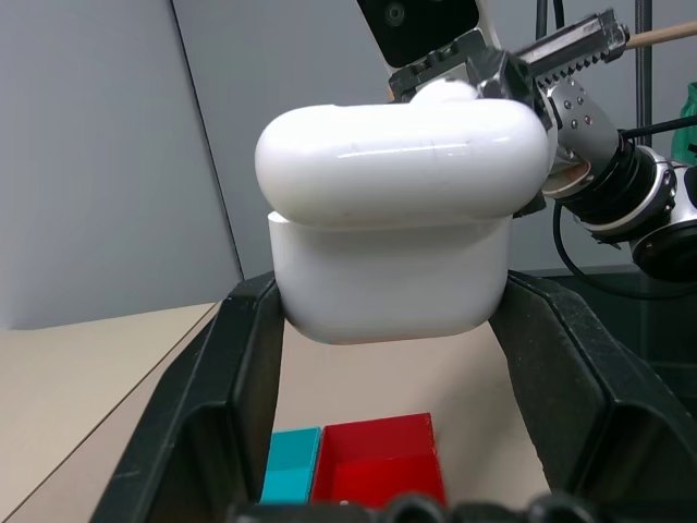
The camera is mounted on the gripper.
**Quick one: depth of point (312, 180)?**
about 2.7 inches

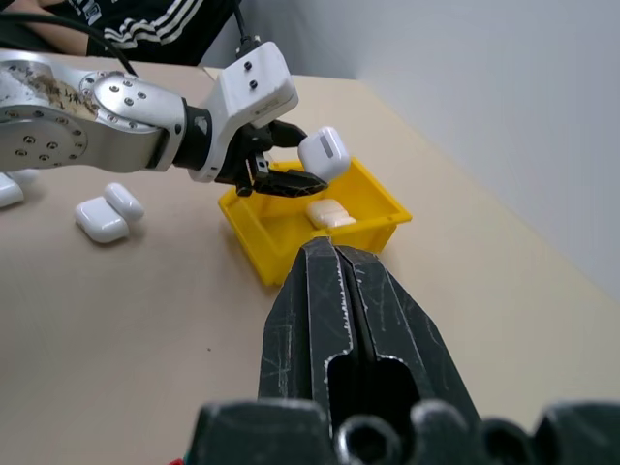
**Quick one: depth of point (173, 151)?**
about 11.5 inches

